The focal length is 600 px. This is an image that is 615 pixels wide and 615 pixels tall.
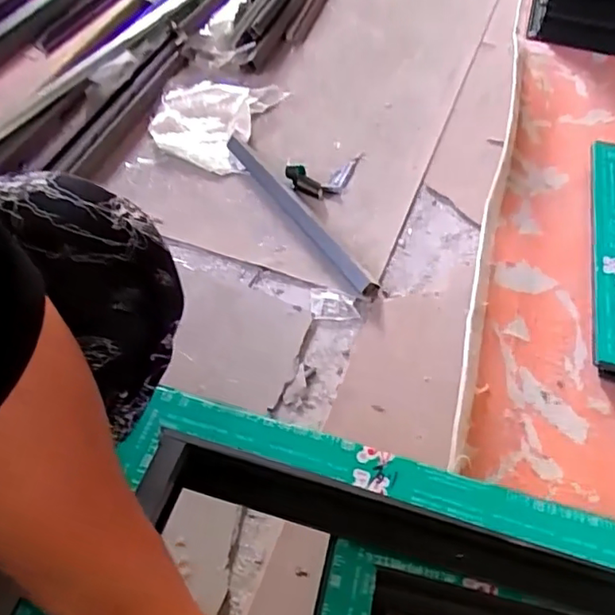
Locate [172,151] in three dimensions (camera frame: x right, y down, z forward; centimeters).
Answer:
(-23.6, -27.4, 104.6)

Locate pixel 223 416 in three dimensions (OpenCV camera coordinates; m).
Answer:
(-0.080, 0.104, 0.569)

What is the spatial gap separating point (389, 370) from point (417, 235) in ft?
0.942

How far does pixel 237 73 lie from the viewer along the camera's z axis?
124.6cm

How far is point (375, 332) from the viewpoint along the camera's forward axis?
820 millimetres

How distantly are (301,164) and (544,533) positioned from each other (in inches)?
26.96

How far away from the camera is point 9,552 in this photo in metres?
0.274

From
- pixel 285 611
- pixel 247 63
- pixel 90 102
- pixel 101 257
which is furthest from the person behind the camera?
pixel 247 63

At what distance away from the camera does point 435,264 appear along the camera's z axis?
0.906m

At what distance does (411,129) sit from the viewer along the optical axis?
1.132 metres

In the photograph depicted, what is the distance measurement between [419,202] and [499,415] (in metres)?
0.427

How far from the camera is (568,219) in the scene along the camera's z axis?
3.319ft

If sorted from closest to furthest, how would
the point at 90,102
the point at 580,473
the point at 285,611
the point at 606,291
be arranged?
1. the point at 285,611
2. the point at 580,473
3. the point at 606,291
4. the point at 90,102

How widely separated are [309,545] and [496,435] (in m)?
0.256

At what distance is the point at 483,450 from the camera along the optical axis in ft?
2.260

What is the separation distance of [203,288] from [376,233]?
0.296m

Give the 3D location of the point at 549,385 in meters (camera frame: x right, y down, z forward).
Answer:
(0.310, 0.100, 0.765)

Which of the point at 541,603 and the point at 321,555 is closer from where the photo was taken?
the point at 541,603

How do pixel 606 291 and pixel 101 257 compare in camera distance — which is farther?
pixel 606 291

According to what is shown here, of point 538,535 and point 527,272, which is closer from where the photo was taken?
point 538,535

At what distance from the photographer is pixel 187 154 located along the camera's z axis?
3.427ft

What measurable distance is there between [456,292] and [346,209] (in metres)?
0.253

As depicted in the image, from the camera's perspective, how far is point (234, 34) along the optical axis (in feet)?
4.100
